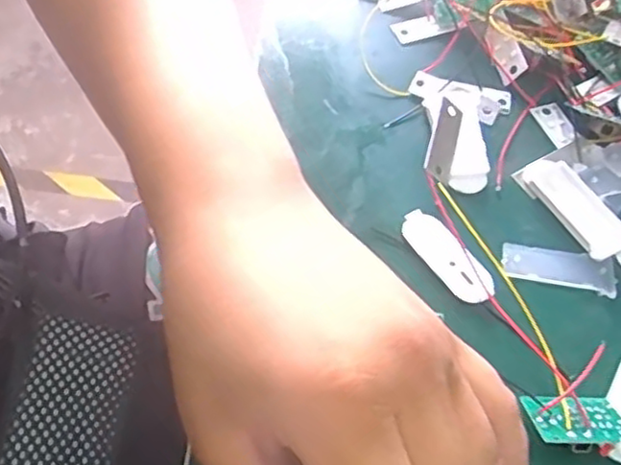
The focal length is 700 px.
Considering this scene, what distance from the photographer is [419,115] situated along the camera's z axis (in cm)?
35.4

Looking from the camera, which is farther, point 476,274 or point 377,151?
point 377,151

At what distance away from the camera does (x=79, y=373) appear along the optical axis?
31.3 cm

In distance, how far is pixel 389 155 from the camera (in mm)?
342

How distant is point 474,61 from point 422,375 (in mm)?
232

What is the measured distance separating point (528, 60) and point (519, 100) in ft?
0.068

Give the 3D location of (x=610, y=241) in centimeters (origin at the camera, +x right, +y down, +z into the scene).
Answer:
(13.3, 0.4, 31.3)

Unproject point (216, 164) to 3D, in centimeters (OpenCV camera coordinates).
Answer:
(-3.3, -2.4, 24.6)

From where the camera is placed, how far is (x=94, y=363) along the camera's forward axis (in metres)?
0.315

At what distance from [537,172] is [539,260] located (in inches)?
1.98

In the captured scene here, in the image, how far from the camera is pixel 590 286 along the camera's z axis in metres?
0.305

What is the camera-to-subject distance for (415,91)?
370 mm

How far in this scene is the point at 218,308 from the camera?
0.210 metres

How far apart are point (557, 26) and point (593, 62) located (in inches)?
1.10

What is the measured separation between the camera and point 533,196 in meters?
0.333

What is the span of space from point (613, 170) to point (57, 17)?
0.277 meters

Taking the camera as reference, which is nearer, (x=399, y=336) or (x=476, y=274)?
(x=399, y=336)

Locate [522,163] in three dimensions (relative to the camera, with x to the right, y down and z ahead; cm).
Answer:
(10.2, -3.3, 34.1)

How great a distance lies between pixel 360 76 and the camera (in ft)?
1.216

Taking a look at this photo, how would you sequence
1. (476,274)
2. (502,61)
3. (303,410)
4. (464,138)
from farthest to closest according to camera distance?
(502,61) → (464,138) → (476,274) → (303,410)

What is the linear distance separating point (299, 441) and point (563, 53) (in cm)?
27.4

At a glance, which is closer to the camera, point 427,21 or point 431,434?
point 431,434

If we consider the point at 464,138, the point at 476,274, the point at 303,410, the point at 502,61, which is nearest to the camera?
the point at 303,410
